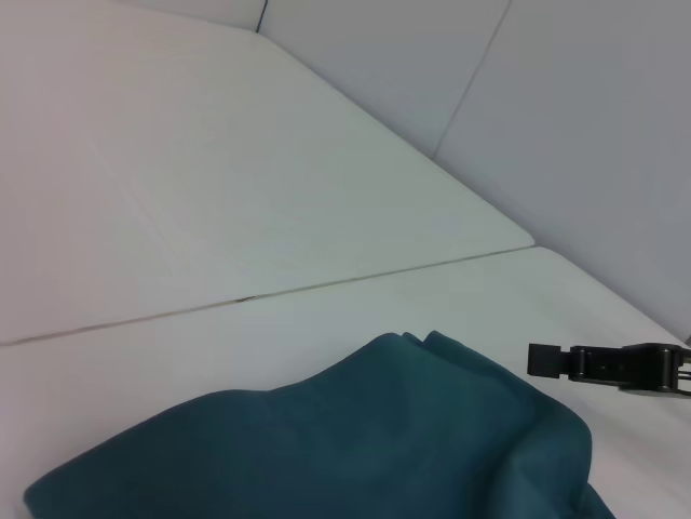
Tell me the distance from the camera to pixel x=253, y=37. Reply in plain English.
Answer:
Maybe 1045 mm.
what depth is pixel x=212, y=222 at
Reply in plain English.
Answer:
About 515 mm.
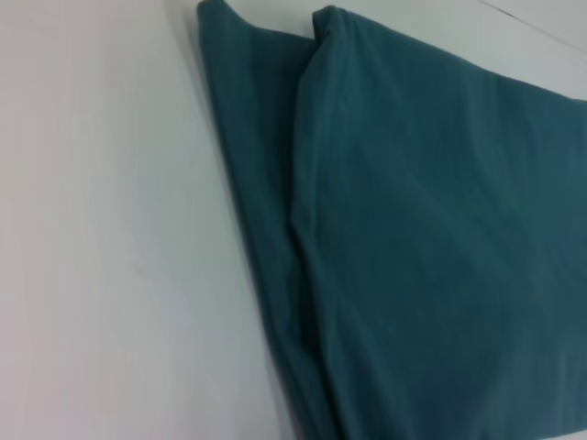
Tell me the distance from the camera to pixel x=185, y=25. Reply in plain English.
Answer:
Maybe 246 mm.
what depth is pixel x=346, y=284 at
Reply in plain English.
Answer:
About 227 mm.
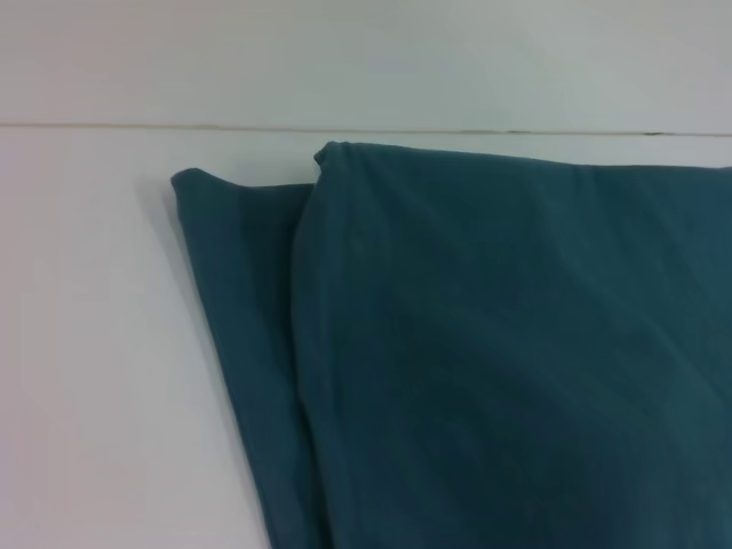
Tell me the distance from the camera to pixel x=395, y=304. Reply in plain English.
Answer:
Maybe 255 mm.
what depth is pixel x=382, y=308 at
Reply in plain English.
Answer:
About 253 mm.
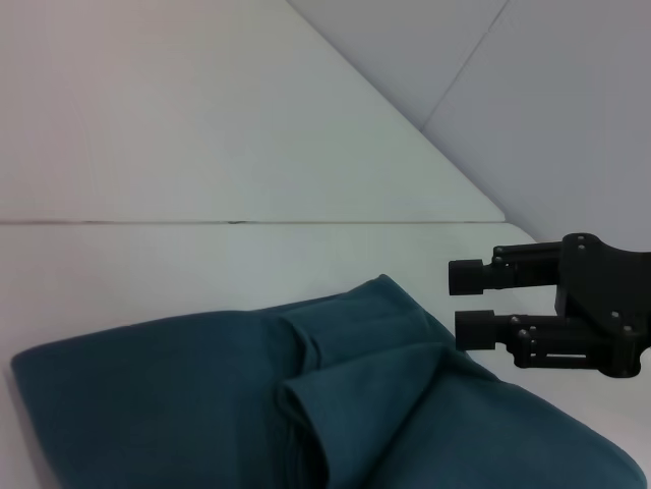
Tell me the distance from the camera to pixel x=421, y=205. Reply in plain English.
Answer:
Maybe 673 mm.
what depth is pixel x=648, y=229 at
Reply in plain English.
Answer:
About 708 mm.
